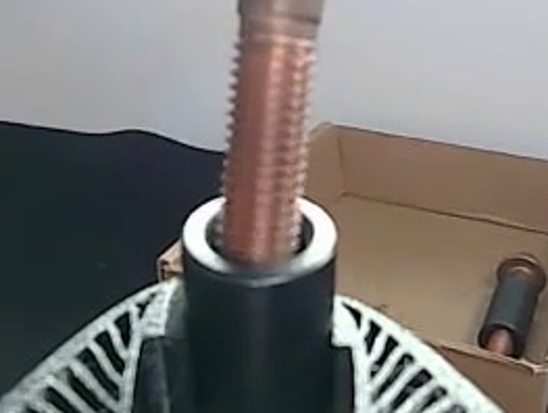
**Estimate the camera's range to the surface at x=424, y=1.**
roughly 0.462 m

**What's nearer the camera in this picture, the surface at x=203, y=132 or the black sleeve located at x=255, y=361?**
the black sleeve located at x=255, y=361

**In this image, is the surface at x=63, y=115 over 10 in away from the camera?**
yes

